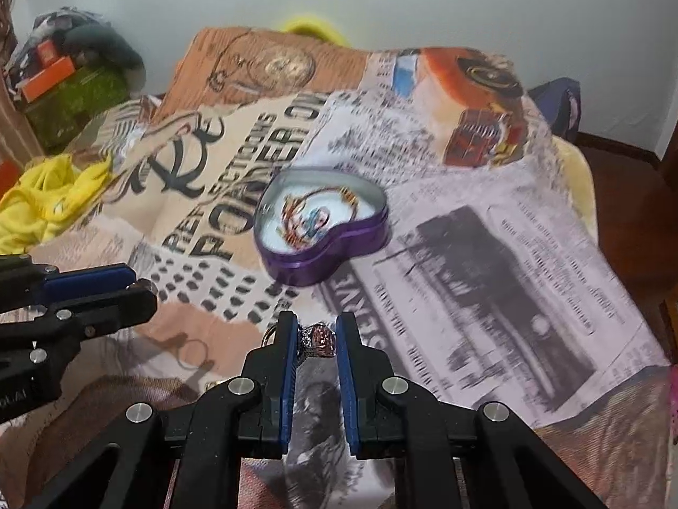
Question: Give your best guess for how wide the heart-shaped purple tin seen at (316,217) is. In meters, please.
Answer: About 0.096 m across.

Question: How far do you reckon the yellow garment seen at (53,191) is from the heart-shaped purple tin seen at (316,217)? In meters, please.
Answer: Around 0.609 m.

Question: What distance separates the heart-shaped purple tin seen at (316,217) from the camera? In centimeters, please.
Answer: Roughly 24.3 cm from the viewpoint.

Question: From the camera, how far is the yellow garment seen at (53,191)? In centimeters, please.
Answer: Maybe 52.1 cm.

